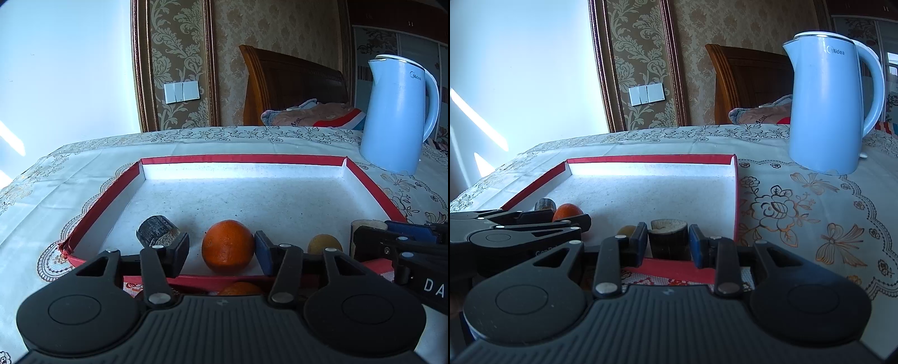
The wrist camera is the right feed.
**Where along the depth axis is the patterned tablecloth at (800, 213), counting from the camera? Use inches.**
8.0 inches

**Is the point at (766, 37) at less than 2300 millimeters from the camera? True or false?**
true

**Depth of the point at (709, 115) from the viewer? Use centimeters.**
120.9 centimeters

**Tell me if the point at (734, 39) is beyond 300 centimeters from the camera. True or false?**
false

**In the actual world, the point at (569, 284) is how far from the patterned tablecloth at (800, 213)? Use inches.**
9.3 inches

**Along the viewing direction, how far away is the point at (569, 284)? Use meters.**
0.054 meters

